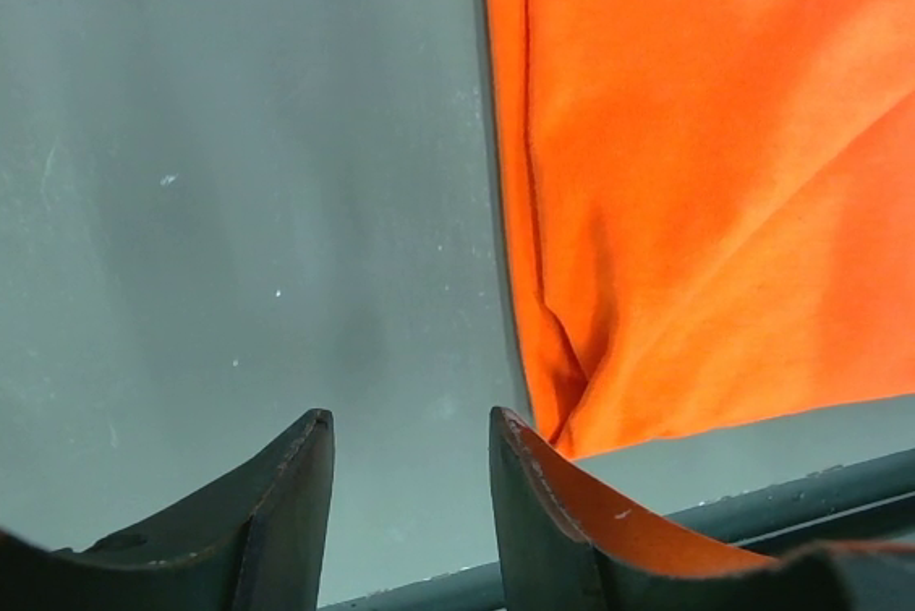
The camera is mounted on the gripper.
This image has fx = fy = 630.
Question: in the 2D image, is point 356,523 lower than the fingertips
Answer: yes

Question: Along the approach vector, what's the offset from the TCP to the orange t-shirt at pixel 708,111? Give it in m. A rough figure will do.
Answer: 0.06 m

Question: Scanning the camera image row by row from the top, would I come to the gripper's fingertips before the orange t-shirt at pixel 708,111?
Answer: no

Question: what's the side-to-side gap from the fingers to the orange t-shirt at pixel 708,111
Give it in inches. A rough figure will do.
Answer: right by 3 in

